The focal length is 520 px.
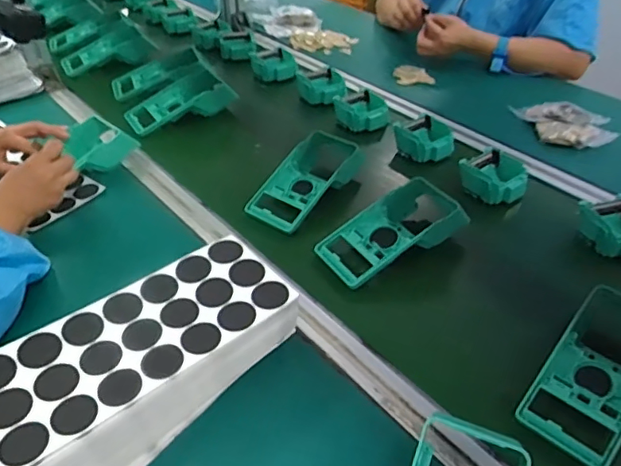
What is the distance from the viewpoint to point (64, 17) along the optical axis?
1260mm

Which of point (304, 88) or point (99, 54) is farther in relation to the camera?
point (99, 54)

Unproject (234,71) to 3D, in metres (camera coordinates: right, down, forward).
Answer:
(-0.162, -0.346, 1.120)

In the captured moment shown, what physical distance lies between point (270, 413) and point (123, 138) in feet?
1.632

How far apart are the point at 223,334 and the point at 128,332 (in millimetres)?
84

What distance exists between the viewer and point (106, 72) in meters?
1.096

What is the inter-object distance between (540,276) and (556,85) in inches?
20.24

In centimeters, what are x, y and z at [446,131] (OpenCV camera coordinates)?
(21.4, -16.0, 83.3)

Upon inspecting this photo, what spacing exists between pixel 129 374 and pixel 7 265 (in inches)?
9.70

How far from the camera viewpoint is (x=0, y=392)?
0.411 m

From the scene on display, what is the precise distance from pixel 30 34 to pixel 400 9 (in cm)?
73.1

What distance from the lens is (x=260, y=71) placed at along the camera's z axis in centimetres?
103.7

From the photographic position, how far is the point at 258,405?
48.7cm

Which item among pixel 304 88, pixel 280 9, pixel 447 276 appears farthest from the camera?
pixel 280 9

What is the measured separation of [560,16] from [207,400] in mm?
971

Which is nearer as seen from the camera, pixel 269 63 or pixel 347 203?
pixel 347 203

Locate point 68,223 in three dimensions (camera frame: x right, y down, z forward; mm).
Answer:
(-324, -13, 698)

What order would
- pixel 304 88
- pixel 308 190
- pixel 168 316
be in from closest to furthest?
pixel 168 316
pixel 308 190
pixel 304 88

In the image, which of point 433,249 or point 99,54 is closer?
point 433,249

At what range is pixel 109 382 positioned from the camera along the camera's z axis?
0.421m

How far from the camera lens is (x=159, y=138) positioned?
87.4cm

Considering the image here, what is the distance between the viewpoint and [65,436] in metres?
0.387

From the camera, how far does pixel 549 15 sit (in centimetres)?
103.2
